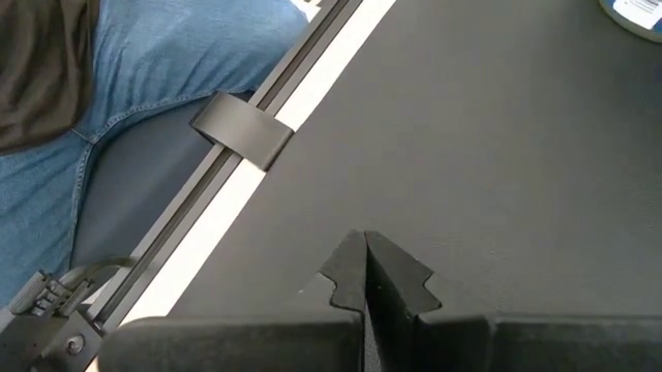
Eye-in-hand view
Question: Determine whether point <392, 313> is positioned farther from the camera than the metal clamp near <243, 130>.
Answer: no

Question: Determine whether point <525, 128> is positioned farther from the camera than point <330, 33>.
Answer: no

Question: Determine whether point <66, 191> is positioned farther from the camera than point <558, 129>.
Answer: yes

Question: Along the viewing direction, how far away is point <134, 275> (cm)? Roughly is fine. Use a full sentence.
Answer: Measured from the camera, point <134, 275> is 16 cm away.

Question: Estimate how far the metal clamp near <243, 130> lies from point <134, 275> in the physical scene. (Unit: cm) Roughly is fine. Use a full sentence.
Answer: The Euclidean distance from point <134, 275> to the metal clamp near <243, 130> measures 9 cm.

